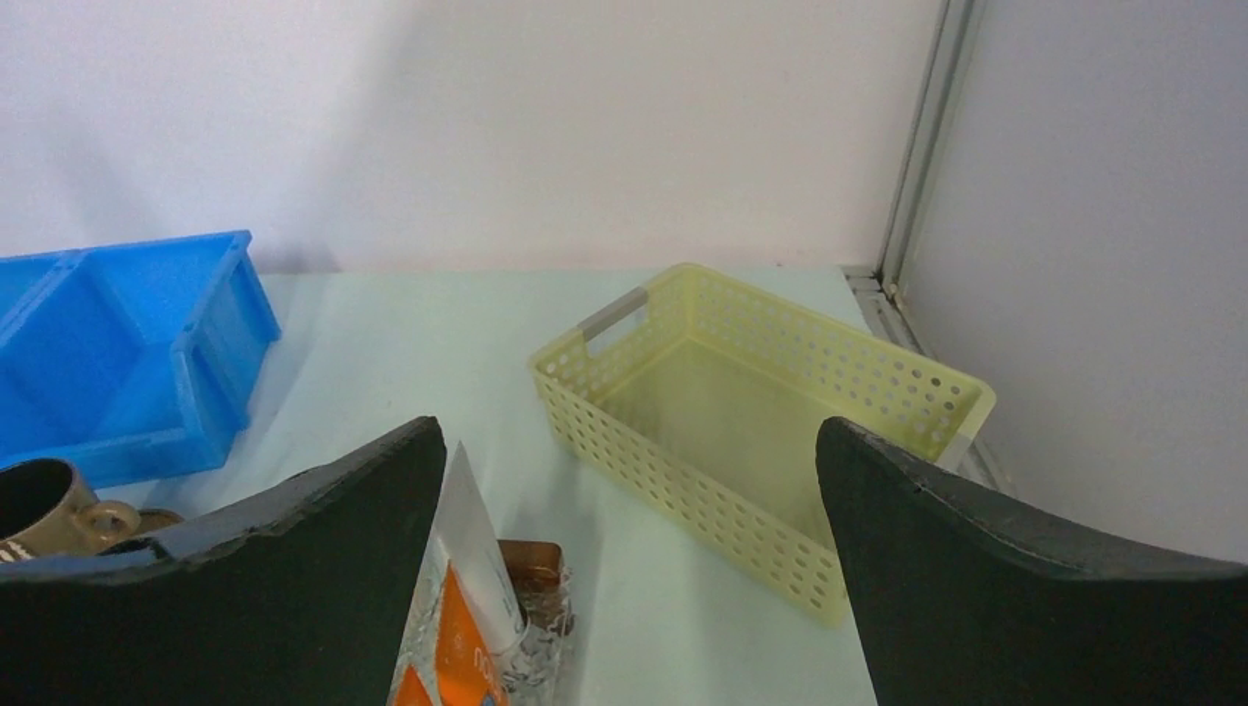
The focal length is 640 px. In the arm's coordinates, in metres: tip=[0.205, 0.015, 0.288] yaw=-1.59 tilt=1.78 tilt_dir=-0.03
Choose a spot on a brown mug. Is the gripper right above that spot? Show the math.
Brown mug: pixel (58, 521)
Where the gripper would land: below the picture
Offset right in the picture ~ -0.332 m
Offset up in the picture ~ 0.112 m
Picture right, in the arm's axes = (cos(yaw), sin(yaw)) = (cos(-1.59), sin(-1.59)) = (-0.019, -1.000)
Picture up, in the arm's axes = (-sin(yaw), cos(yaw)) = (1.000, -0.019)
Move = offset right * picture right + offset up * picture up = -0.332 * (-0.019, -1.000) + 0.112 * (1.000, -0.019) = (0.118, 0.330) m
Goal = tip + move = (0.205, 0.015) + (0.118, 0.330) = (0.323, 0.345) m
Distance to move = sqrt(0.118**2 + 0.330**2) = 0.350 m
Lined up (within 0.02 m)? 0.350 >= 0.02, so no
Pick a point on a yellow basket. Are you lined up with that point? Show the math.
Yellow basket: pixel (695, 381)
Where the gripper would land: below the picture
Offset right in the picture ~ 0.045 m
Offset up in the picture ~ 0.332 m
Picture right, in the arm's axes = (cos(yaw), sin(yaw)) = (cos(-1.59), sin(-1.59)) = (-0.019, -1.000)
Picture up, in the arm's axes = (-sin(yaw), cos(yaw)) = (1.000, -0.019)
Move = offset right * picture right + offset up * picture up = 0.045 * (-0.019, -1.000) + 0.332 * (1.000, -0.019) = (0.331, -0.051) m
Goal = tip + move = (0.205, 0.015) + (0.331, -0.051) = (0.536, -0.036) m
Distance to move = sqrt(0.331**2 + (-0.051)**2) = 0.335 m
Lined up (within 0.02 m)? 0.335 >= 0.02, so no
